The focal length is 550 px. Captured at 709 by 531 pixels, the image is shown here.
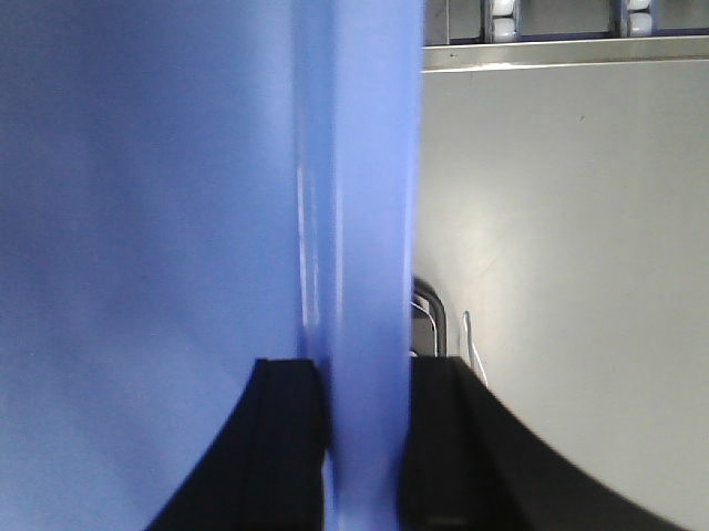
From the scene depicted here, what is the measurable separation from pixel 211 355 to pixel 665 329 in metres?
0.990

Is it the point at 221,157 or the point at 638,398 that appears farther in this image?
the point at 638,398

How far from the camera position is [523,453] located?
0.260 ft

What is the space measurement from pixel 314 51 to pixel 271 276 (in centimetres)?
6.7

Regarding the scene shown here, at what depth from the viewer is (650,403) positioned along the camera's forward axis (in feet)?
3.194

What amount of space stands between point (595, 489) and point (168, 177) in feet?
0.443

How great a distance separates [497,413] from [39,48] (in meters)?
0.152

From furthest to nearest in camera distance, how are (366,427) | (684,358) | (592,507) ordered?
(684,358)
(366,427)
(592,507)

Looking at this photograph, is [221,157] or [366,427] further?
[221,157]

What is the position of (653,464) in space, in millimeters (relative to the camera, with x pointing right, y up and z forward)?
(536, -389, 987)

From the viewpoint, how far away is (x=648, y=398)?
0.973 meters

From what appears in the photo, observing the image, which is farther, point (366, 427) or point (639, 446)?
point (639, 446)

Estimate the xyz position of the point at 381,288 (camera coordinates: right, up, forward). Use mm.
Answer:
(5, -7, 97)

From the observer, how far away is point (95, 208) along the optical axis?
0.541 feet

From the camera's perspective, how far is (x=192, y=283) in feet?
0.556

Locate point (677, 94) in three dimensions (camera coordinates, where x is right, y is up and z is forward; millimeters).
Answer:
(544, 257, 927)

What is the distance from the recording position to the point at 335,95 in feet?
0.316

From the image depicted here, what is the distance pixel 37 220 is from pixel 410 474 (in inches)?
5.48

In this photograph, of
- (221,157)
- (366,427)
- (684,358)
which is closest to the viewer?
(366,427)

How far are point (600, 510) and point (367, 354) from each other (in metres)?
0.043

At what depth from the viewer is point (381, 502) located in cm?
9.4

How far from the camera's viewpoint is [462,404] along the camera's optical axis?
9.5 cm

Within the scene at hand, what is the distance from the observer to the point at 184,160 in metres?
0.161
